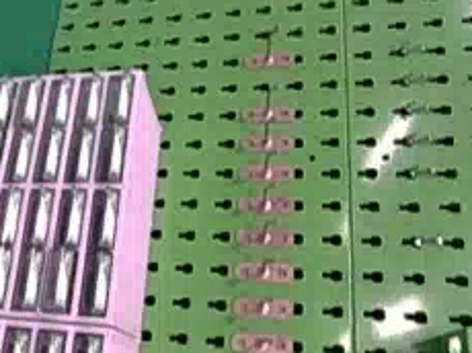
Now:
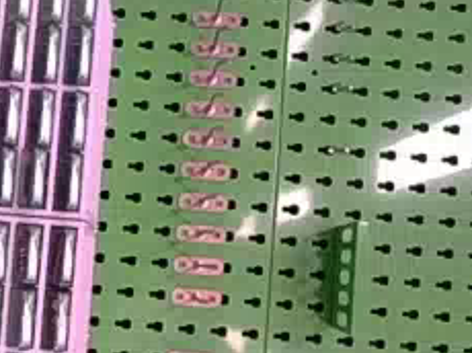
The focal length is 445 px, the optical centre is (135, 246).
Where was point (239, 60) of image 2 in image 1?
[295, 151]
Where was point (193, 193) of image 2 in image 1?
[251, 297]
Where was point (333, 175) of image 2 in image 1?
[425, 271]
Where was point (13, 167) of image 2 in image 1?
[39, 269]
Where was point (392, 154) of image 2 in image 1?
out of view
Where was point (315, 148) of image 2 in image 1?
[397, 241]
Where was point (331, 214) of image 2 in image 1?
[429, 320]
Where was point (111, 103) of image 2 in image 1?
[158, 204]
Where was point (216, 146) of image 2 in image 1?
[275, 244]
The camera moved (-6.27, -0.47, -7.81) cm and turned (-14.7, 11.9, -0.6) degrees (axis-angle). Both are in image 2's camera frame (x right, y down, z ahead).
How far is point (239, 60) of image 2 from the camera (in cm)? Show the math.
Match in image 1: (295, 151)
Lens distortion: small
Corrected for the turn = (295, 151) rotated by (14.7, -11.9, 0.6) degrees = (207, 32)
Disparity in x = 207 − 239 = -32 px
Pixels from centre = 207 − 135 = 72 px
Depth = (focal length × move right − pixels from centre × move ahead) ÷ disparity = (445 × (-6.27) − 72 × (-7.81)) ÷ (-32) = (-2790.15 − (-562.32)) ÷ (-32) = -2227.83 ÷ (-32) = 69.6 cm
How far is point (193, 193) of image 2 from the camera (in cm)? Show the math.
Match in image 1: (251, 297)
Lens distortion: small
Corrected for the turn = (251, 297) rotated by (14.7, -11.9, 0.6) degrees = (156, 183)
Disparity in x = 156 − 193 = -37 px
Pixels from centre = 156 − 135 = 21 px
Depth = (focal length × move right − pixels from centre × move ahead) ÷ disparity = (445 × (-6.27) − 21 × (-7.81)) ÷ (-37) = (-2790.15 − (-164.01)) ÷ (-37) = -2626.14 ÷ (-37) = 71.0 cm
